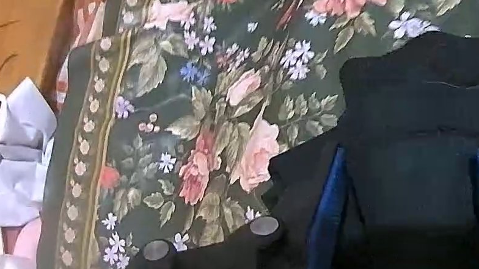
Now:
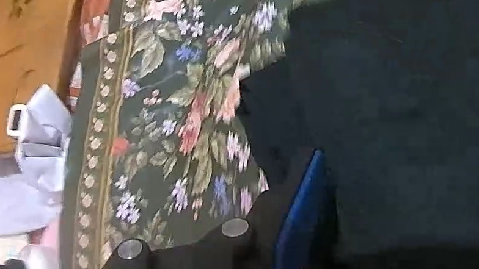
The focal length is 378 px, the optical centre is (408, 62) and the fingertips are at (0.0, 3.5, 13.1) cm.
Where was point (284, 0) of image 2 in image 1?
[323, 39]
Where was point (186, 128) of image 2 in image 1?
[188, 170]
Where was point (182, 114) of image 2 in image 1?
[183, 150]
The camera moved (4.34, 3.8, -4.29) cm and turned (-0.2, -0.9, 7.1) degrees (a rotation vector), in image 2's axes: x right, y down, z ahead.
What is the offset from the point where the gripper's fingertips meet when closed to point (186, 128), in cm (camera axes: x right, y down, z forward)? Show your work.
In image 1: (188, 170)
Lens distortion: too large to triangulate
Depth ≈ 26.7 cm
Right of the camera ≈ -18.3 cm
Down from the camera ≈ 5.5 cm
From the fingertips = (right, down, depth) - fingertips = (-18.3, 5.5, 26.7) - (0.0, 3.5, 13.1) = (-18.3, 2.0, 13.6) cm
Is that point where the fingertips would close? no
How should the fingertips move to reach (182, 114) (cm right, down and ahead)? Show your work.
In image 1: (183, 150)
Lens distortion: too large to triangulate
Depth ≈ 28.3 cm
Right of the camera ≈ -19.7 cm
Down from the camera ≈ 4.6 cm
From the fingertips = (right, down, depth) - fingertips = (-19.7, 4.6, 28.3) - (0.0, 3.5, 13.1) = (-19.7, 1.1, 15.2) cm
Is that point where the fingertips would close? no
